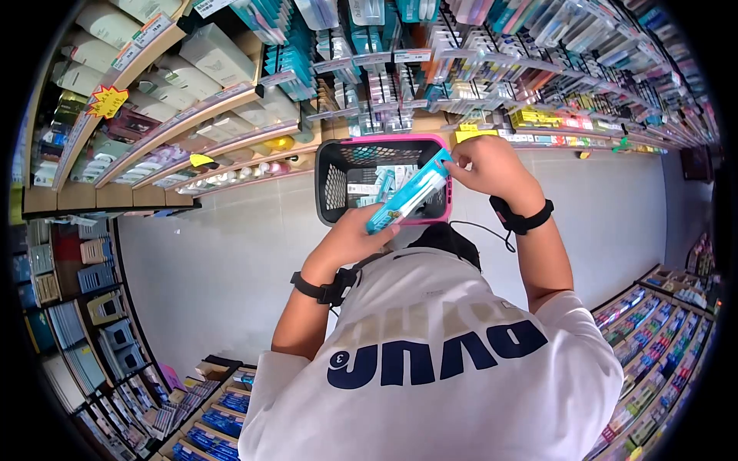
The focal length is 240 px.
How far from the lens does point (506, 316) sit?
239 millimetres

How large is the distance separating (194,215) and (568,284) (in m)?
2.288

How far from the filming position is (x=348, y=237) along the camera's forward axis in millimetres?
358

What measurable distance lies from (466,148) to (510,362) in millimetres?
295

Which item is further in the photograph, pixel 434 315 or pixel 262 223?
pixel 262 223

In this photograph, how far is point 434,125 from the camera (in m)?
1.163

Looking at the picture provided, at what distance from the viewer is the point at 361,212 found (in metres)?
0.366

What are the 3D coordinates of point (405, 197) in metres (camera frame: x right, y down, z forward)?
(0.057, -0.041, 0.381)

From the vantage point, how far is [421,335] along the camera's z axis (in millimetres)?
235

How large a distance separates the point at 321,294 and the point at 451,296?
0.198 metres

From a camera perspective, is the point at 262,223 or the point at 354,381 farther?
the point at 262,223

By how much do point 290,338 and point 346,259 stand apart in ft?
0.553

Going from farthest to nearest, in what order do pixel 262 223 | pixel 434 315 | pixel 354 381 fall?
pixel 262 223 > pixel 434 315 > pixel 354 381

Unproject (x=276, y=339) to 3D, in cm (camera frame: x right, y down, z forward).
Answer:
(-16.6, 20.7, 35.7)

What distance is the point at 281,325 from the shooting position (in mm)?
360

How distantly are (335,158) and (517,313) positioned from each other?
1.049 metres

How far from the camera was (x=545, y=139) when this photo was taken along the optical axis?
1141 millimetres

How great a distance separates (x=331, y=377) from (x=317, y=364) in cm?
3.0

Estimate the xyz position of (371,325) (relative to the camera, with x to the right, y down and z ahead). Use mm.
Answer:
(2, 125, 268)

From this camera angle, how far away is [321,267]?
0.356 metres

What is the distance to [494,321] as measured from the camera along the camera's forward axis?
0.233 metres

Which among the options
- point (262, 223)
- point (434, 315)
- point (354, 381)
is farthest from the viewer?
point (262, 223)
